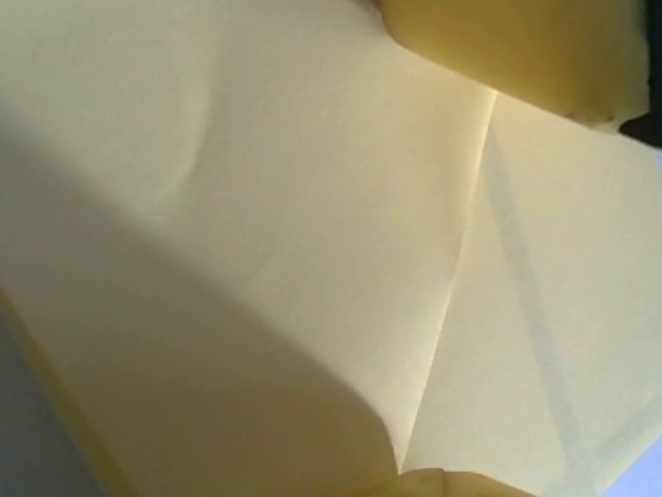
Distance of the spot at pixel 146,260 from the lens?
~7.8 centimeters
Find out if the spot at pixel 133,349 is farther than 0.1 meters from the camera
no
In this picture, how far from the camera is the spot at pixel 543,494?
~10.9 centimeters
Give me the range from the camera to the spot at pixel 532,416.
~10.6 centimeters
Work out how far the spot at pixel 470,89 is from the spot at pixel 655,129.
~3.9 centimeters
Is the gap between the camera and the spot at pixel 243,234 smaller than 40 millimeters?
no
